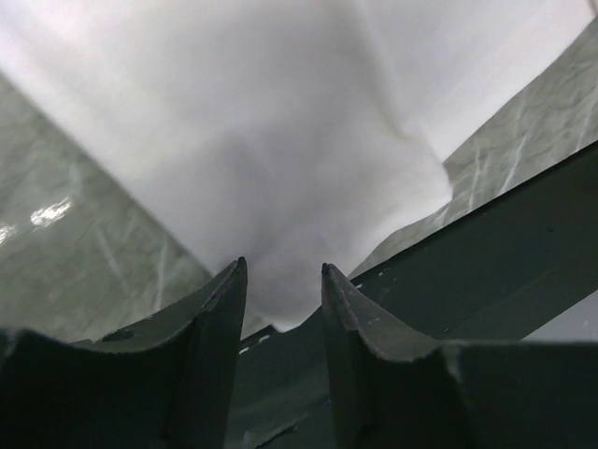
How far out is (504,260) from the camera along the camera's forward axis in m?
0.214

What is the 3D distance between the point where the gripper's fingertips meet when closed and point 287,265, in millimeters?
15

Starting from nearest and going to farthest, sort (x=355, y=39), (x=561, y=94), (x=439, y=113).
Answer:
(x=355, y=39), (x=439, y=113), (x=561, y=94)

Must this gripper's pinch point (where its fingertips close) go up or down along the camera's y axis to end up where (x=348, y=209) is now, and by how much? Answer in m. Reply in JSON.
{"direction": "up", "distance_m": 0.026}

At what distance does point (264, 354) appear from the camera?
0.179 meters

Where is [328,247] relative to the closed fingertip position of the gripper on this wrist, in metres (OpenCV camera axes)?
(0.020, -0.008, 0.018)

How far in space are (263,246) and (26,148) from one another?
0.089 m

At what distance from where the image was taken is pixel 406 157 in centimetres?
16.4

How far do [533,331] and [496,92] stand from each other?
0.180m

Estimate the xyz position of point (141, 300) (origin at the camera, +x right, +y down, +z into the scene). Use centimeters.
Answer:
(-6.3, 3.0, 14.7)

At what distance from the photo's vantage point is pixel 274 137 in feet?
0.456

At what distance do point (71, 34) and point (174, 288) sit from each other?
0.309 ft

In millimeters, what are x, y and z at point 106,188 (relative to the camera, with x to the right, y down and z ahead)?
(-66, -13, 126)

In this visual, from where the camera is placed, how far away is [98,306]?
14.2cm

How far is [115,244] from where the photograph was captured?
0.441 feet

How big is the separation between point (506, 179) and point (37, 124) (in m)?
0.207

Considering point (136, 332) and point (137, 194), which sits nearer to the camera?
point (136, 332)

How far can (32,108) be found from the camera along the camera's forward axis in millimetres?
110

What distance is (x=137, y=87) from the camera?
117 millimetres

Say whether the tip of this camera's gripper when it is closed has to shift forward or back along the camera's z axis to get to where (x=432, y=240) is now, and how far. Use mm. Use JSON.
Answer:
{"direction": "forward", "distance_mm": 40}

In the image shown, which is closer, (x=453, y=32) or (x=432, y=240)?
(x=453, y=32)

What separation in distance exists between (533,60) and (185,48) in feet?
0.497

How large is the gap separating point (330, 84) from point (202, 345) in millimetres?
104

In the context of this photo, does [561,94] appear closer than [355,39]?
No

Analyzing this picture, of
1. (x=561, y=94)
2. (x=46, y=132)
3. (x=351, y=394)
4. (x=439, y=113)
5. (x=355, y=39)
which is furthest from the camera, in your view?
(x=561, y=94)

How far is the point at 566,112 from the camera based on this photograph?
0.188m

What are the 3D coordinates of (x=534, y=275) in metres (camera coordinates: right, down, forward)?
(0.151, 0.031, 0.231)
